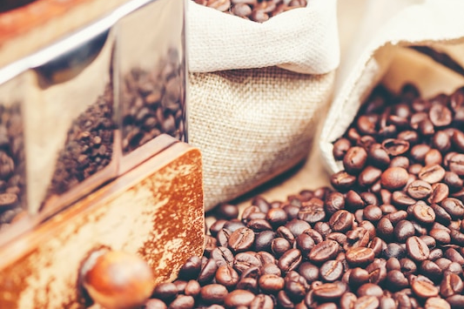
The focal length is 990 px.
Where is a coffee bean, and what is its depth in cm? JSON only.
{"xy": [329, 291], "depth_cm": 33.7}
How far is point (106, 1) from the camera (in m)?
0.301
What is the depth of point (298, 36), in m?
0.382
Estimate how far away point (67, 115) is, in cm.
30.6
